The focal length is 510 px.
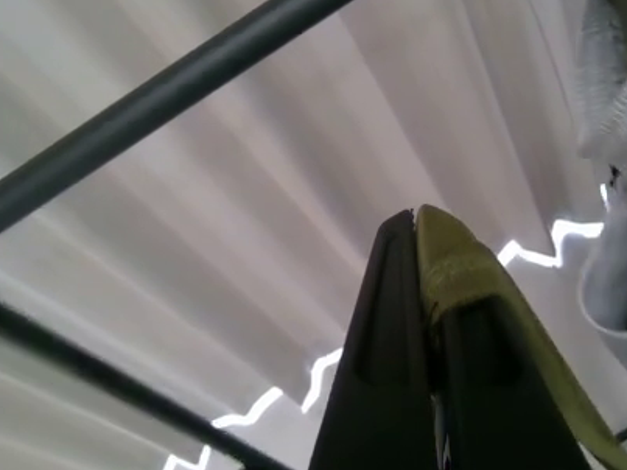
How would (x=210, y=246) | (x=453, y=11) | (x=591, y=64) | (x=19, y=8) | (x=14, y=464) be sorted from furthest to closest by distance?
(x=14, y=464) → (x=210, y=246) → (x=453, y=11) → (x=19, y=8) → (x=591, y=64)

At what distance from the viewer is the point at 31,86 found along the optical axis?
2.715 feet

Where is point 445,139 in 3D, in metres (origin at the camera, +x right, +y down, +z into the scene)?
(0.292, -0.210, 1.085)

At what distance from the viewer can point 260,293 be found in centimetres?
126.6

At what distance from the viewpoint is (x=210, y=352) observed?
1.32m

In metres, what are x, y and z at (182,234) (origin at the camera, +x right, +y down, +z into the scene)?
(-0.266, -0.002, 1.092)

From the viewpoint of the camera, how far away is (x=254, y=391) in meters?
1.47

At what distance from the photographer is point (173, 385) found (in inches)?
54.01

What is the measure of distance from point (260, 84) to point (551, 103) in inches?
25.76

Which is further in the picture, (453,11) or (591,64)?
(453,11)

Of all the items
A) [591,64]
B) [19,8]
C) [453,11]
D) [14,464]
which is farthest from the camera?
[14,464]

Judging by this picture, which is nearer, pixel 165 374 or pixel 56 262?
pixel 56 262

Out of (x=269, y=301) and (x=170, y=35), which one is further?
(x=269, y=301)

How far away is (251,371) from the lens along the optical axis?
1.38 m

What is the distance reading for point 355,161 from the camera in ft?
3.50

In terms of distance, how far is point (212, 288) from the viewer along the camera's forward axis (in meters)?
1.21

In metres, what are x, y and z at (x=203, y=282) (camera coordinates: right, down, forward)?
(-0.245, 0.108, 1.190)

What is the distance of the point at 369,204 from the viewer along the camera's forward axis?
1151mm

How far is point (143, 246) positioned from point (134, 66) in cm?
38.2

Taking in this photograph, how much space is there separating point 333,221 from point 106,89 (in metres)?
0.52

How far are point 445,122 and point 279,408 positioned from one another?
3.074ft

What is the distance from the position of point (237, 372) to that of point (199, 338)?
0.598 feet

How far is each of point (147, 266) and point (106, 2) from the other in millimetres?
527
